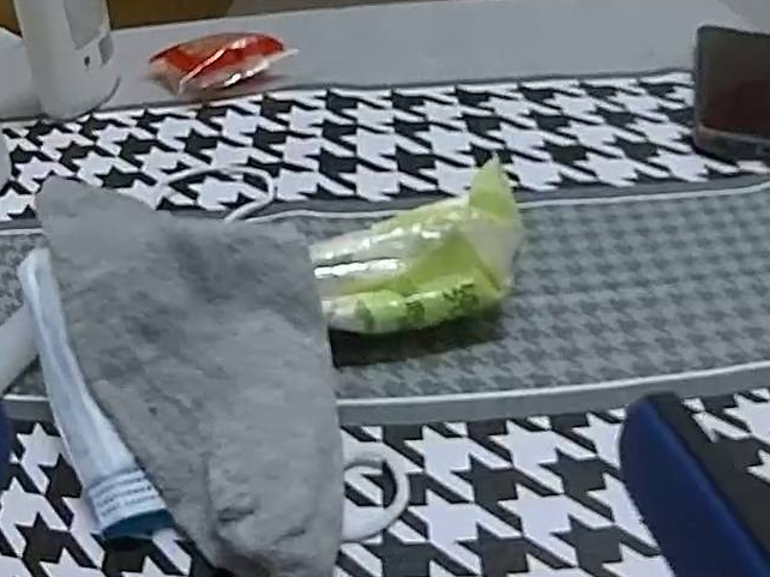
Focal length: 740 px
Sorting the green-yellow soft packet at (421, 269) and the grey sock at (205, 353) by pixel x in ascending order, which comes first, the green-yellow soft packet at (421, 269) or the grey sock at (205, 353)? the grey sock
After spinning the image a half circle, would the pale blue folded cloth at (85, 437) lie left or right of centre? right
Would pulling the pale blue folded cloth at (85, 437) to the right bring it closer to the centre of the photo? yes
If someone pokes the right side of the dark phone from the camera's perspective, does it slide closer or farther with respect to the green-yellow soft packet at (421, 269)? closer
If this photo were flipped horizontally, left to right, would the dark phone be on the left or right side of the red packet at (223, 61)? left
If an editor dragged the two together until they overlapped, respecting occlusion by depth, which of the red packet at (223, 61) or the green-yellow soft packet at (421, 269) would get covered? the red packet
